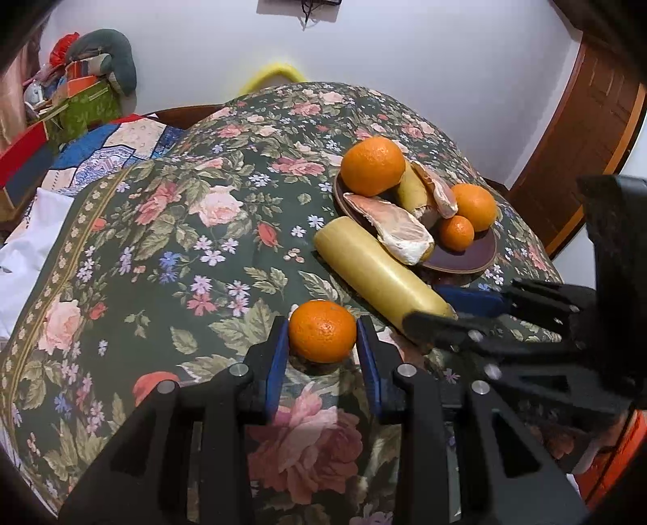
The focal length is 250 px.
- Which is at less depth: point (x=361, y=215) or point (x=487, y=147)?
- Point (x=361, y=215).
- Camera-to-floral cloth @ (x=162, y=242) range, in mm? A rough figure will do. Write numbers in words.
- One hundred fifty-three millimetres.
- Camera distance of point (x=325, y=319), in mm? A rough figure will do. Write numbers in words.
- One hundred nine millimetres.
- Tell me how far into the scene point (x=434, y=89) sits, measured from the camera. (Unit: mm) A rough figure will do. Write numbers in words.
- One thousand one hundred eighty-seven millimetres.
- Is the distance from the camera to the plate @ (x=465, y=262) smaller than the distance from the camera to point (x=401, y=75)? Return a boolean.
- True
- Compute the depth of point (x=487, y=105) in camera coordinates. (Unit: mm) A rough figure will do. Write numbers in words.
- One thousand two hundred forty millimetres.
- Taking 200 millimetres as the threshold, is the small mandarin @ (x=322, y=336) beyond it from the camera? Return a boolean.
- False
